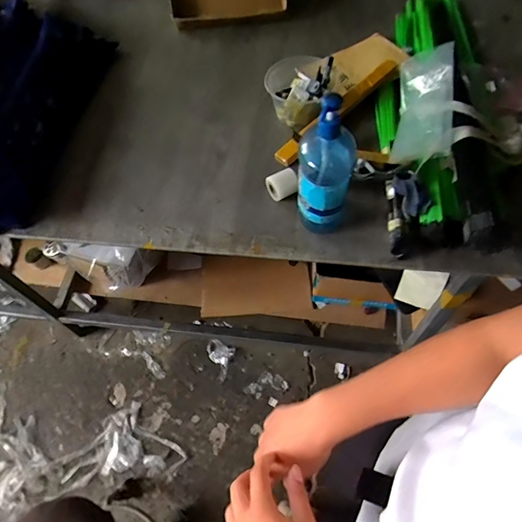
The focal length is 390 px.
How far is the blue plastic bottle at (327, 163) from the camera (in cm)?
67.6
